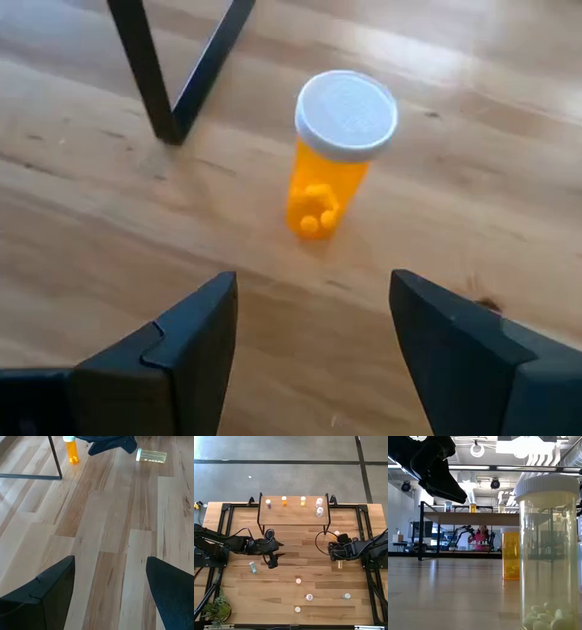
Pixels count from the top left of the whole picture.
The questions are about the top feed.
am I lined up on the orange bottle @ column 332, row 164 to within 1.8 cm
nope
